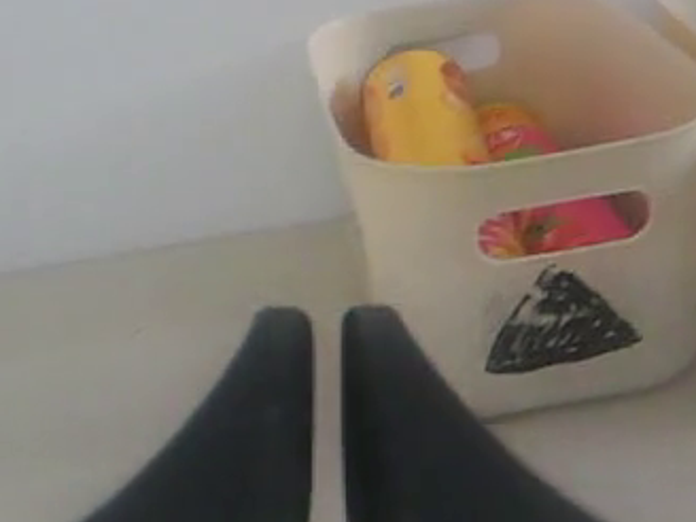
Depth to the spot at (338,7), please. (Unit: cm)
63.8 cm
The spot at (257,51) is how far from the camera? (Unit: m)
0.647 m
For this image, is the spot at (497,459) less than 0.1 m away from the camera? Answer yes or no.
Yes
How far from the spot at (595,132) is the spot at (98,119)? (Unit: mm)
311 mm
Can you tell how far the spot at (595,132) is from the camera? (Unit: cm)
62.9 cm
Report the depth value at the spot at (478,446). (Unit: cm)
8.4 cm
